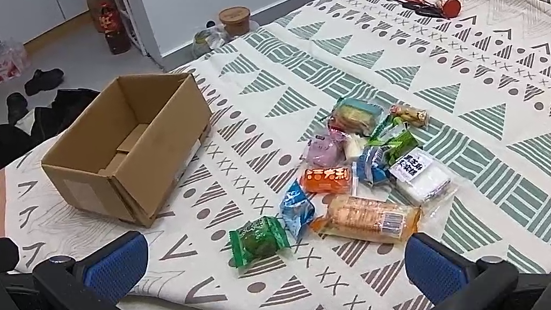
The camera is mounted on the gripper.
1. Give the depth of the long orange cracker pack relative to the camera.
0.373 meters
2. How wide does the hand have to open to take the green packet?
0.040 meters
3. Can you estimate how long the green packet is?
0.059 meters
